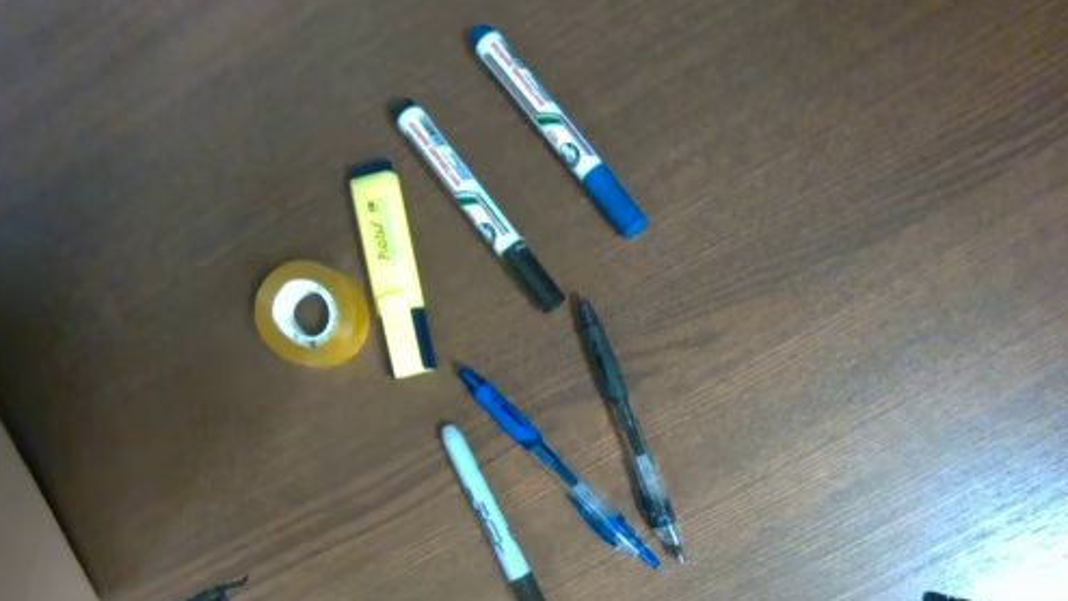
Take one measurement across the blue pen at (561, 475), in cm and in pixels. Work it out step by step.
Physical size ≈ 14.2 cm
Opposite edges: (458, 369), (650, 566)
Apparent size = √((650 − 458)² + (566 − 369)²) = 275 px
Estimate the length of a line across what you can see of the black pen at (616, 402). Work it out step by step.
Physical size ≈ 13.8 cm
Opposite edges: (579, 302), (672, 554)
Apparent size = √((672 − 579)² + (554 − 302)²) = 269 px
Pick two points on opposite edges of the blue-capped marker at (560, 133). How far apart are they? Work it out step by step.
Physical size ≈ 14.1 cm
Opposite edges: (476, 27), (639, 232)
Apparent size = √((639 − 476)² + (232 − 27)²) = 262 px
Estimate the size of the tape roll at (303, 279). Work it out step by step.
Physical size ≈ 5.9 cm
Opposite edges: (257, 306), (368, 322)
Apparent size = √((368 − 257)² + (322 − 306)²) = 112 px
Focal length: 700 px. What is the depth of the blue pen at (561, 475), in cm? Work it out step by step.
Depth = focal length × physical size / apparent size = 700 × 14.2 / 275 = 36.1 cm
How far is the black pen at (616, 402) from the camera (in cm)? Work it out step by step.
Depth = focal length × physical size / apparent size = 700 × 13.8 / 269 = 35.9 cm
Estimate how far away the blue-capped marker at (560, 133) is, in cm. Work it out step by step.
Depth = focal length × physical size / apparent size = 700 × 14.1 / 262 = 37.7 cm
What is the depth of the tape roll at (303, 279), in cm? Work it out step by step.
Depth = focal length × physical size / apparent size = 700 × 5.9 / 112 = 36.9 cm
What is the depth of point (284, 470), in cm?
38.1
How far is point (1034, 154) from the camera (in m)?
0.36
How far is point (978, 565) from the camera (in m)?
0.35
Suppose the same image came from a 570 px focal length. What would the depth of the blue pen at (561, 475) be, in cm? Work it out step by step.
Depth = focal length × physical size / apparent size = 570 × 14.2 / 275 = 29.4 cm
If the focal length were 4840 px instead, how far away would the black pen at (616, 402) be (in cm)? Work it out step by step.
Depth = focal length × physical size / apparent size = 4840 × 13.8 / 269 = 248.3 cm
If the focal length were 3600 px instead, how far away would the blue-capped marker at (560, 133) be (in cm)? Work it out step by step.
Depth = focal length × physical size / apparent size = 3600 × 14.1 / 262 = 193.7 cm
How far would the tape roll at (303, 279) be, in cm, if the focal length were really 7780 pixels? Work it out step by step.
Depth = focal length × physical size / apparent size = 7780 × 5.9 / 112 = 409.8 cm
